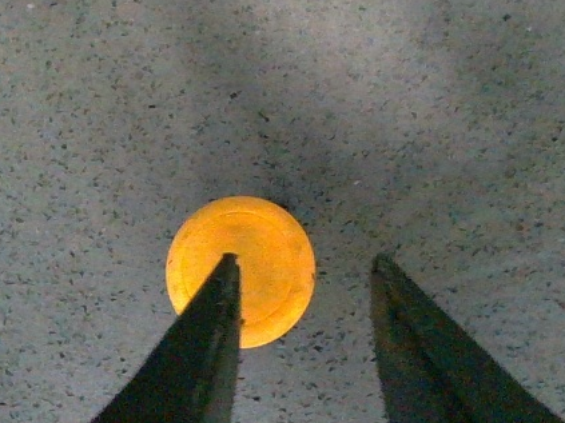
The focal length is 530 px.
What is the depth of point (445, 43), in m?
0.22
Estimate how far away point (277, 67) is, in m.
0.22
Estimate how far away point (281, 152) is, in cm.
21.0
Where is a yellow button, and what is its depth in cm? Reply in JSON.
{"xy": [249, 227], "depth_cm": 13.8}
